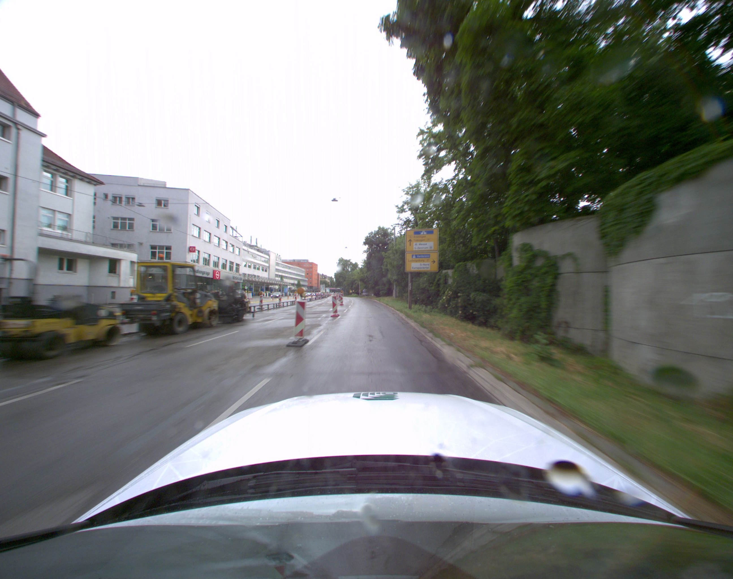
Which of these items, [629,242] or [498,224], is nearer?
[629,242]

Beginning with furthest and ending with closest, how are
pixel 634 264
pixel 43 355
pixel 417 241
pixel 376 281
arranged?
pixel 376 281 → pixel 417 241 → pixel 43 355 → pixel 634 264

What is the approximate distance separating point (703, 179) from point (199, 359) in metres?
9.76

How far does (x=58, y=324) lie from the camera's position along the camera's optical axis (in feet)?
22.2

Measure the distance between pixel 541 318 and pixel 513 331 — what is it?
99 centimetres

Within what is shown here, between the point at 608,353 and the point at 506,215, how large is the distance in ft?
15.2

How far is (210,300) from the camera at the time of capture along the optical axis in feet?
40.4

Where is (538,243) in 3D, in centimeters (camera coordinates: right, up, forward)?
(513, 135, 843)

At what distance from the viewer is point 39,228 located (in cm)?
2150

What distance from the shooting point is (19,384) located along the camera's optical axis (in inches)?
185

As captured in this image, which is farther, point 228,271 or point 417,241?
point 228,271

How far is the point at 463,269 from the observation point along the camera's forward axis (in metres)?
17.5

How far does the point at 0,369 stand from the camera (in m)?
5.73

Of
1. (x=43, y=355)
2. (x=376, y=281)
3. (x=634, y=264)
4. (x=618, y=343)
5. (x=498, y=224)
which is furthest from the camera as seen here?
(x=376, y=281)

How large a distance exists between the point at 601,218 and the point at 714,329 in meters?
3.09

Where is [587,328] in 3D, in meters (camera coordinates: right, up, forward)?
(5.75, -1.06, 7.31)

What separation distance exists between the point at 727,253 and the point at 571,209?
548 cm

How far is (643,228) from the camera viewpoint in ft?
16.2

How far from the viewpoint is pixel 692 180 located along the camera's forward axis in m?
4.23

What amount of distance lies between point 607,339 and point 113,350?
42.0 ft

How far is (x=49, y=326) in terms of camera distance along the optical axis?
661 cm

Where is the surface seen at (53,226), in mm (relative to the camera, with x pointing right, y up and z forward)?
(-32032, 6080, 27630)

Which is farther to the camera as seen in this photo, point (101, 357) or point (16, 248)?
point (16, 248)
